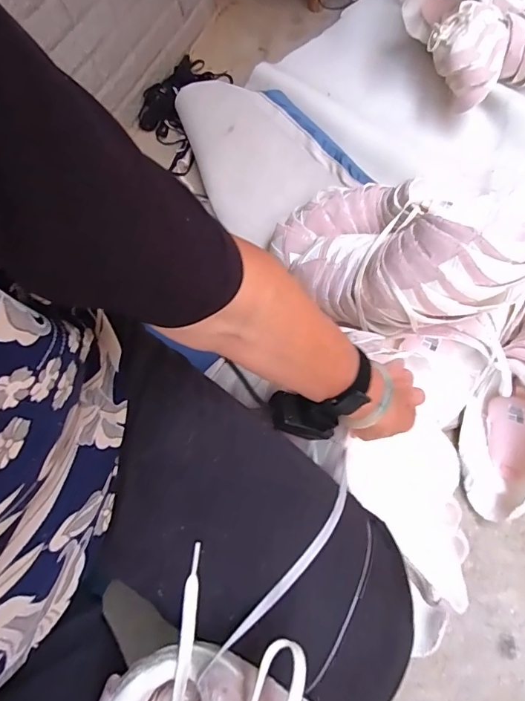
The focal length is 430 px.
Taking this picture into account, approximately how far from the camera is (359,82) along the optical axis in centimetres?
98.2

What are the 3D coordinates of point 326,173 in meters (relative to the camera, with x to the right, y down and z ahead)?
(0.145, -0.401, 0.882)

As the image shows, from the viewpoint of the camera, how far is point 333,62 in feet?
3.34

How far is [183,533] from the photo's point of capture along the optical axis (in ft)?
1.12

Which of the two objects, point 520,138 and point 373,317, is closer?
point 373,317

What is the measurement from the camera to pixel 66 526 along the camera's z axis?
12.31 inches

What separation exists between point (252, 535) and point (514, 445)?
18.81 inches

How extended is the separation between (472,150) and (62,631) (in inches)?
41.77

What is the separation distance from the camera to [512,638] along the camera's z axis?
61.9 cm

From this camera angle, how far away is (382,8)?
1014 mm

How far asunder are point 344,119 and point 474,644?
3.280 feet

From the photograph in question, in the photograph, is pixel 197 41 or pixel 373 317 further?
pixel 197 41

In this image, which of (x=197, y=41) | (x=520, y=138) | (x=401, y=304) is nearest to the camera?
(x=401, y=304)

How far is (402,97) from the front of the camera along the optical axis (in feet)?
3.14

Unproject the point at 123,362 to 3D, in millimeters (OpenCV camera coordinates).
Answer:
(-107, 2, 366)

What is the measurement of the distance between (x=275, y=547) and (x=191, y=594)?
0.208ft

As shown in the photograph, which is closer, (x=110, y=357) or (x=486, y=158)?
(x=110, y=357)

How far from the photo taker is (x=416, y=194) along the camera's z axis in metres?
0.68

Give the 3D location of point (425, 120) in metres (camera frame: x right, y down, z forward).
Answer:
(0.406, -0.575, 0.934)

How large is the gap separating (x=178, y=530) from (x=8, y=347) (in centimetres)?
19.3

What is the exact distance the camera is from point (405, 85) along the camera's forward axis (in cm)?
97.2

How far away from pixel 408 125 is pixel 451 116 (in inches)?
3.94

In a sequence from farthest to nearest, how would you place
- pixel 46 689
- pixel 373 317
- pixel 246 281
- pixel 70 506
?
pixel 373 317 > pixel 46 689 > pixel 70 506 > pixel 246 281
